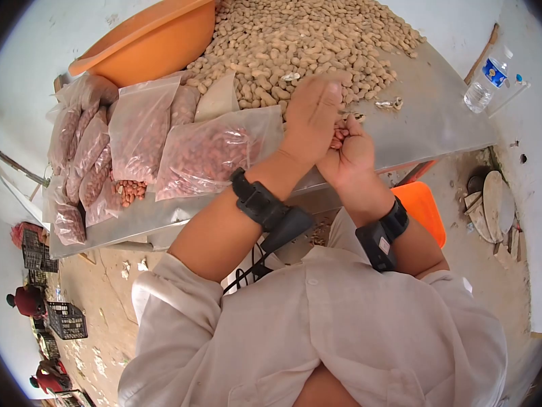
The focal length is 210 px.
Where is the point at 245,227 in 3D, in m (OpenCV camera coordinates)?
(-0.029, 0.027, 0.235)

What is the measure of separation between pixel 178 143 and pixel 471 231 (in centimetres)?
170.9

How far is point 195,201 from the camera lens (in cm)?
34.3

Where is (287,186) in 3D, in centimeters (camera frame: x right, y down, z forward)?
(1.9, -2.0, 23.6)

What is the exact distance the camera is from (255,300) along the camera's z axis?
21.7cm

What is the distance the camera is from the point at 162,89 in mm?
330

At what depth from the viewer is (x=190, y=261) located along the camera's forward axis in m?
0.223

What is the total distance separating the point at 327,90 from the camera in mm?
197

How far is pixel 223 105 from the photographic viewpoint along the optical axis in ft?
1.170

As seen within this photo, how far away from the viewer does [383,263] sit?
8.95 inches

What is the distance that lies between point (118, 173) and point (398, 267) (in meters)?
0.515

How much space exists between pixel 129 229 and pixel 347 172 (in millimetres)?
415

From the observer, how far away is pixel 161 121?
13.11 inches

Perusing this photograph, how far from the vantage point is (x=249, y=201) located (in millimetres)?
227

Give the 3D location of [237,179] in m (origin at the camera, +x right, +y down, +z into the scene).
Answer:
(-0.039, -0.028, 0.241)

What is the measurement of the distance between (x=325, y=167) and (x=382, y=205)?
9.0 centimetres

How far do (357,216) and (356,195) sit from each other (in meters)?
0.031

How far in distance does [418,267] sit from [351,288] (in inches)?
4.73
